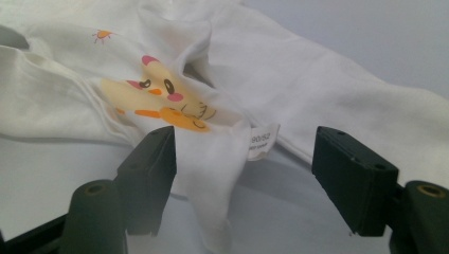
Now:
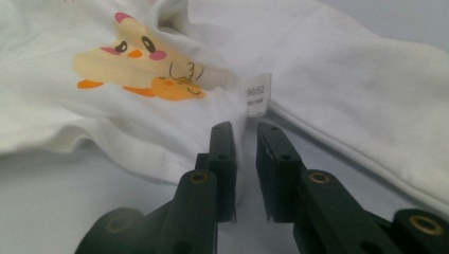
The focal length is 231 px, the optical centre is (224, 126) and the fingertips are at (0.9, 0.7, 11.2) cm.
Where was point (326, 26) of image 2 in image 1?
[333, 71]
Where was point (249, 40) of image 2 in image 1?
[262, 82]
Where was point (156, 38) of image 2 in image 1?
[178, 82]
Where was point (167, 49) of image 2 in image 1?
[186, 93]
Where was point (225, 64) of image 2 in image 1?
[238, 108]
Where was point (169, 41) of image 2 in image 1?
[191, 86]
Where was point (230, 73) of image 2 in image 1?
[241, 116]
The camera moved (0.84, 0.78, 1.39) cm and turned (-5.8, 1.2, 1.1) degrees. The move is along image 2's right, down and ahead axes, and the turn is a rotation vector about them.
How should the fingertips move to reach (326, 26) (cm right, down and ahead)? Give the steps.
Same point in image 1: (333, 71)
Lens distortion: small
Without the rotation = (333, 71) rotated by (5.8, -1.2, -1.1) degrees = (329, 44)
Shift in y = 44 − 26 = 18 px
Pixels from centre = 44 − 126 = -82 px
Depth = (focal length × move down − pixels from centre × move ahead) ÷ shift = (231 × 0.78 − (-82) × 1.39) ÷ 18 = (180.18 − (-113.98)) ÷ 18 = 294.16 ÷ 18 = 16.3 cm
Right of the camera = (x − centre x) × depth ÷ focal length = (326 − 224) × 16.3 ÷ 231 = 7.2 cm
Down from the camera = (y − centre y) × depth ÷ focal length = (26 − 126) × 16.3 ÷ 231 = -7.1 cm
From the fingertips = (right, down, depth) − fingertips = (7.2, -7.1, 16.3) − (0.9, 0.7, 11.2) = (6.3, -7.8, 5.1) cm
Between the fingers? no
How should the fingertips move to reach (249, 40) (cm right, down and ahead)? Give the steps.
Same point in image 1: (262, 82)
Lens distortion: small
Without the rotation = (262, 82) rotated by (5.8, -1.2, -1.1) degrees = (257, 57)
Shift in y = 57 − 40 = 17 px
Pixels from centre = 57 − 126 = -69 px
Depth = (focal length × move down − pixels from centre × move ahead) ÷ shift = (231 × 0.78 − (-69) × 1.39) ÷ 17 = (180.18 − (-95.91)) ÷ 17 = 276.09 ÷ 17 = 16.2 cm
Right of the camera = (x − centre x) × depth ÷ focal length = (249 − 224) × 16.2 ÷ 231 = 1.8 cm
Down from the camera = (y − centre y) × depth ÷ focal length = (40 − 126) × 16.2 ÷ 231 = -6.0 cm
From the fingertips = (right, down, depth) − fingertips = (1.8, -6.0, 16.2) − (0.9, 0.7, 11.2) = (0.9, -6.7, 5.0) cm
Between the fingers? no
